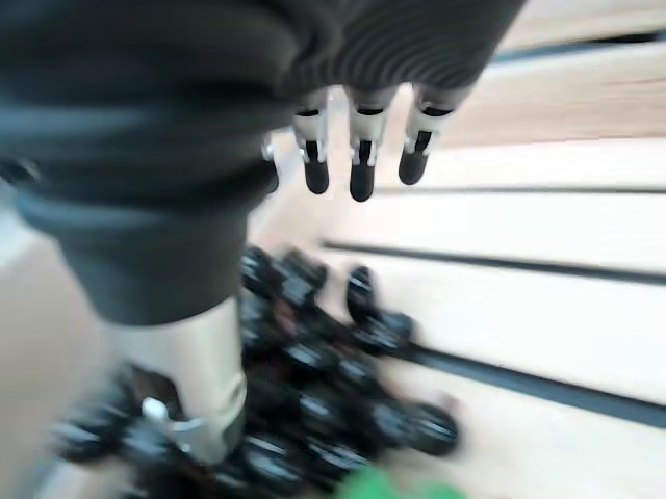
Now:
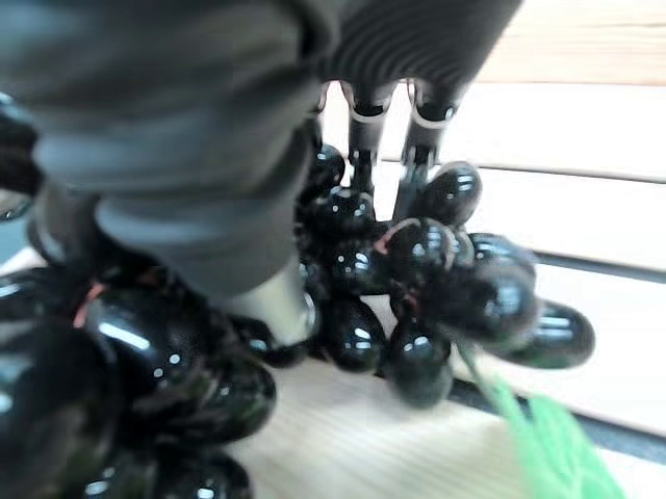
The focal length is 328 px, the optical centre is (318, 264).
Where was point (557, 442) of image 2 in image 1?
out of view
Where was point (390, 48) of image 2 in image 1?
on the gripper
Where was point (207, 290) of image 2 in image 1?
on the gripper
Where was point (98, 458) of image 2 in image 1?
out of view
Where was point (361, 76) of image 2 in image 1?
on the gripper
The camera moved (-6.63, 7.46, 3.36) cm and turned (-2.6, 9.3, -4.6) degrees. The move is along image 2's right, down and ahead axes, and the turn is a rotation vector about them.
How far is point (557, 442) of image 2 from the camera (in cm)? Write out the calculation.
Same point in image 1: out of view, so can't triangulate
Estimated depth ≈ 8.8 cm
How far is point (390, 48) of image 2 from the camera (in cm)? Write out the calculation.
Same point in image 1: it moves with the camera, so can't triangulate
Estimated depth ≈ 6.4 cm
